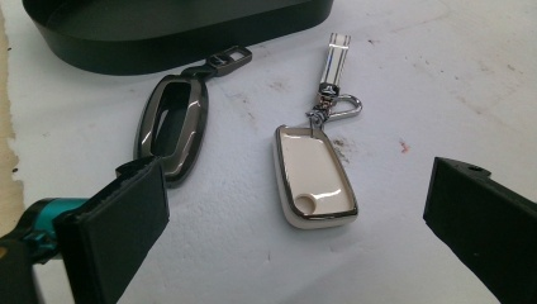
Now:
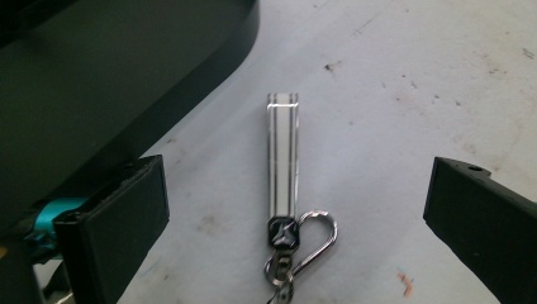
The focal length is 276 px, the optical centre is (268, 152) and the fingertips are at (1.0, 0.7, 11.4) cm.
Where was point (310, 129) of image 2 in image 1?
[353, 63]
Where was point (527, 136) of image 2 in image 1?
[504, 103]
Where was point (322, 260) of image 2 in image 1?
[348, 121]
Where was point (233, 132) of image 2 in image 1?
[303, 52]
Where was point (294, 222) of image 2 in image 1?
[335, 89]
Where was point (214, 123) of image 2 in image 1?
[292, 46]
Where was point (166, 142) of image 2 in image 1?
[259, 46]
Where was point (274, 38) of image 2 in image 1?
[337, 21]
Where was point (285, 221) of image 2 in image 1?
[331, 85]
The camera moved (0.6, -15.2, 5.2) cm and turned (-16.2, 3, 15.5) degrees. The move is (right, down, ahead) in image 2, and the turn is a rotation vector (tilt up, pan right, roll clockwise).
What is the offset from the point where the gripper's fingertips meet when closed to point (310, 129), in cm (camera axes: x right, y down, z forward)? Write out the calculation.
Same point in image 1: (353, 63)
Lens distortion: small
Without the rotation = (353, 63) rotated by (16.2, -3, -15.5) degrees = (308, -54)
Disparity in y = -54 - 129 = -183 px
Pixels from centre = -54 - 152 = -206 px
Depth = (focal length * move down - pixels from centre * move ahead) / disparity = (276 * (-15.2) - (-206) * 5.2) / (-183) = (-4195.2 - (-1071.2)) / (-183) = -3124 / (-183) = 17.1 cm
Right of the camera = (x - centre x) * depth / focal length = (310 - 268) * 17.1 / 276 = 2.6 cm
Down from the camera = (y - centre y) * depth / focal length = (129 - 152) * 17.1 / 276 = -1.4 cm
From the fingertips = (right, down, depth) - fingertips = (2.6, -1.4, 17.1) - (1.0, 0.7, 11.4) = (1.6, -2.1, 5.7) cm
Would closing now pinch that exact spot? no
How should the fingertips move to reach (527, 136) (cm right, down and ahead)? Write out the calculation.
Same point in image 1: (504, 103)
Lens distortion: small
Without the rotation = (504, 103) rotated by (16.2, -3, -15.5) degrees = (475, -47)
Disparity in y = -47 - 136 = -183 px
Pixels from centre = -47 - 152 = -199 px
Depth = (focal length * move down - pixels from centre * move ahead) / disparity = (276 * (-15.2) - (-199) * 5.2) / (-183) = (-4195.2 - (-1034.8)) / (-183) = -3160.4 / (-183) = 17.3 cm
Right of the camera ~ 16.4 cm
Down from the camera ~ -1.0 cm
From the fingertips = (right, down, depth) - fingertips = (16.4, -1.0, 17.3) - (1.0, 0.7, 11.4) = (15.4, -1.7, 5.9) cm
Would closing now pinch that exact spot? no
